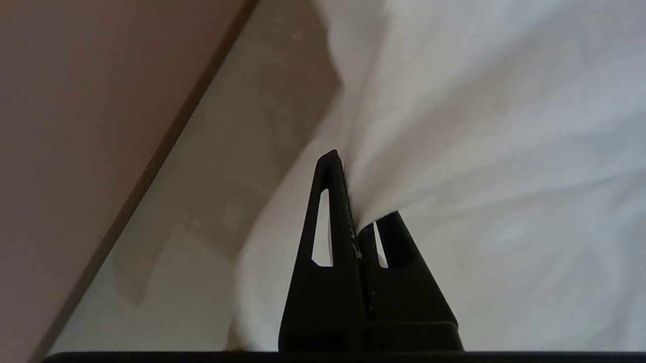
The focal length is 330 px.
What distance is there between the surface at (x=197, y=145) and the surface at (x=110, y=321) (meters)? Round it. About 0.66m.
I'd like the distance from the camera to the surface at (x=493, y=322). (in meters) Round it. About 0.23m.
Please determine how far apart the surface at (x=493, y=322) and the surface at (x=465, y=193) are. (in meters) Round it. About 0.10m.
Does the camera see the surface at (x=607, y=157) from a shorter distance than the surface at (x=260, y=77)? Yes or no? Yes.
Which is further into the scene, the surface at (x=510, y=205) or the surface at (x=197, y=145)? The surface at (x=197, y=145).
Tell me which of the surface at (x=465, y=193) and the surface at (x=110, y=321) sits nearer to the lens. The surface at (x=465, y=193).
